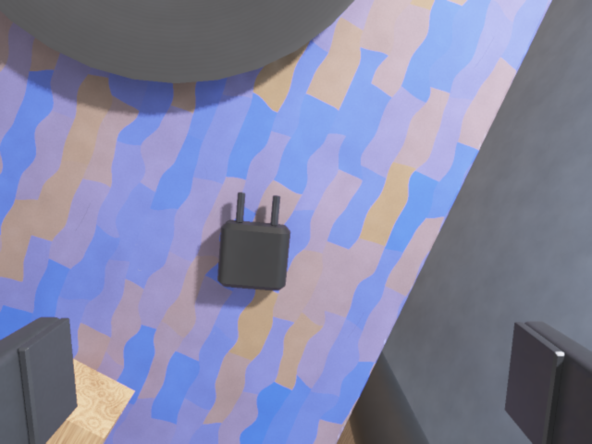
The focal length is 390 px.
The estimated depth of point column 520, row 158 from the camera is 0.708 metres.
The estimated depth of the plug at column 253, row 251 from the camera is 0.206 metres.
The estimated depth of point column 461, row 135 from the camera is 0.218 metres.
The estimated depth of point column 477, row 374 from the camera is 0.589 metres.
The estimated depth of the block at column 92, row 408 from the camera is 0.208 metres.
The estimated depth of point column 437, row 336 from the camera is 0.736 metres.
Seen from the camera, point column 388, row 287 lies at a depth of 0.230 metres.
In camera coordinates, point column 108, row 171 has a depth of 0.215 metres.
